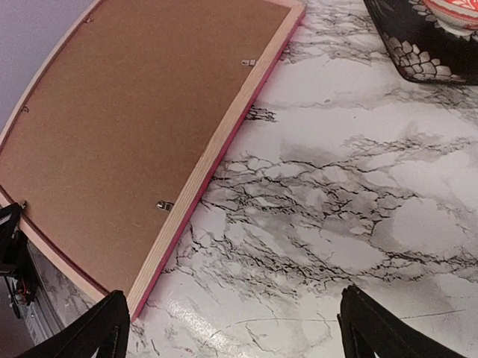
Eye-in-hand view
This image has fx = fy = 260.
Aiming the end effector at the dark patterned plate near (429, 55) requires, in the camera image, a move up.
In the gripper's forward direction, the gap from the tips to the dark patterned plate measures 6.3 inches.
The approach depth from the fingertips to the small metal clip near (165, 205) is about 5.5 inches.
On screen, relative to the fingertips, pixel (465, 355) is lower.
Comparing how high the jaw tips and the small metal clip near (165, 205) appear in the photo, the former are lower.
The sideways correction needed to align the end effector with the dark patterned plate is 7.8 inches to the right.
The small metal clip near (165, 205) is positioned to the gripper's left.
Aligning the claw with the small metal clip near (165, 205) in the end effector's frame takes 2.5 inches to the left and 1.6 inches down.
